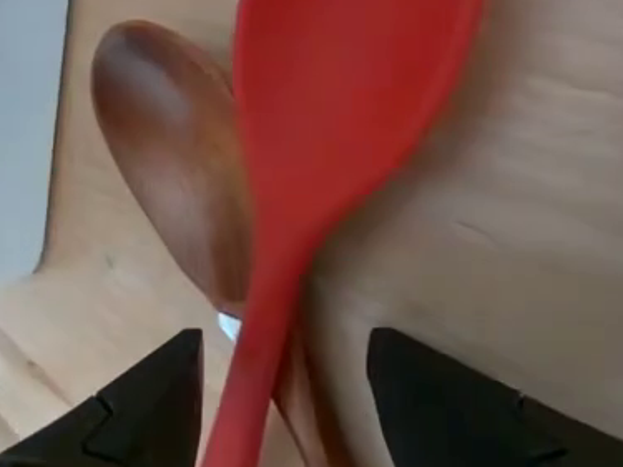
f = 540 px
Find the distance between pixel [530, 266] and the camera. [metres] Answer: 0.087 metres, roughly.
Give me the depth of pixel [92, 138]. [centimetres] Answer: Close to 13.7 centimetres.
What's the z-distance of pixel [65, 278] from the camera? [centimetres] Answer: Its depth is about 15.1 centimetres.
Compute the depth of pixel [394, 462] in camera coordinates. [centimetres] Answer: Around 9.7 centimetres.
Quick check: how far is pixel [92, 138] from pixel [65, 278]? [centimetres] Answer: That's roughly 4.4 centimetres.
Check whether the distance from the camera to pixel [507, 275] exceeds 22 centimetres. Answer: no
